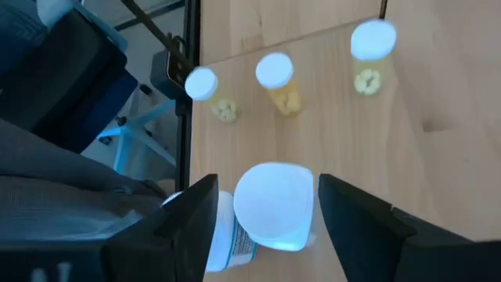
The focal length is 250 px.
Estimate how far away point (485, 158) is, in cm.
20.3
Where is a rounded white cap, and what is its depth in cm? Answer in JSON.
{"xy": [374, 34], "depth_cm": 16.0}
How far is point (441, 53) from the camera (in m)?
0.243
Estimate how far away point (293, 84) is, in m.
0.200
